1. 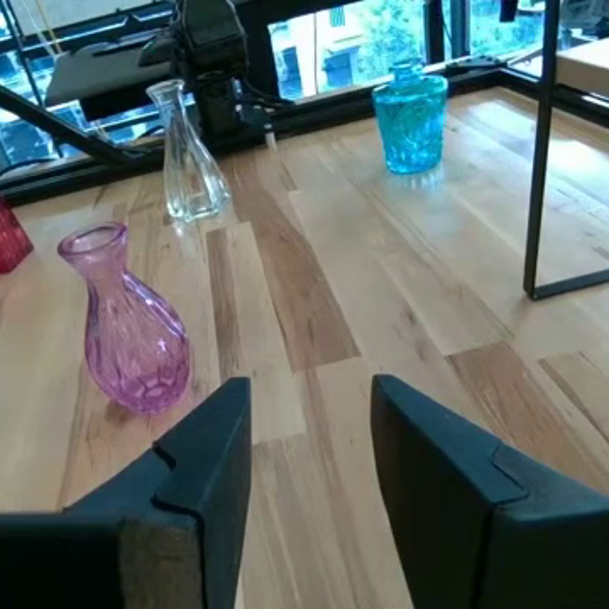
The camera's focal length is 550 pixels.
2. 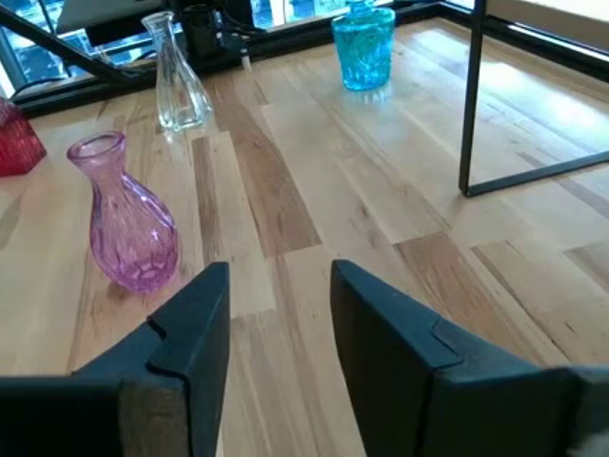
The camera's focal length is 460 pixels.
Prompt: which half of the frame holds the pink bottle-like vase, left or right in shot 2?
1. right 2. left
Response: 2

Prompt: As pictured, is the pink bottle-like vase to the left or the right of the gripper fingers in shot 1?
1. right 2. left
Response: 2

